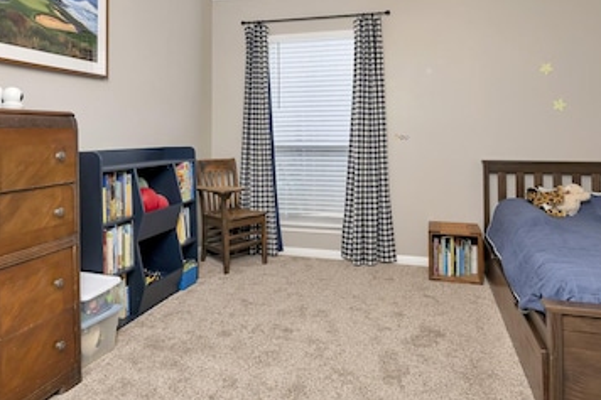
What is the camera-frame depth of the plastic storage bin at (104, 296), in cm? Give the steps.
Edges: (85, 271), (85, 329)
True span parallel to the image plane ~ 29.6 cm
Span in the image = 329 - 271 = 58 px
Focal length ~ 480 px
Distance = focal length * true span / span in the image = 480 * 29.6 / 58 = 245.0 cm
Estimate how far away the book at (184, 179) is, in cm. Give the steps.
Edges: (183, 161), (186, 202)
True span parallel to the image plane ~ 32.4 cm
Span in the image = sqrt((186 - 183)**2 + (202 - 161)**2) = 41 px
Distance = focal length * true span / span in the image = 480 * 32.4 / 41 = 379.3 cm
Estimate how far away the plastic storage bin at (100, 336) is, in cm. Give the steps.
Edges: (119, 305), (83, 367)
True span parallel to the image plane ~ 36.0 cm
Span in the image = sqrt((119 - 83)**2 + (367 - 305)**2) = 72 px
Distance = focal length * true span / span in the image = 480 * 36.0 / 72 = 240.0 cm
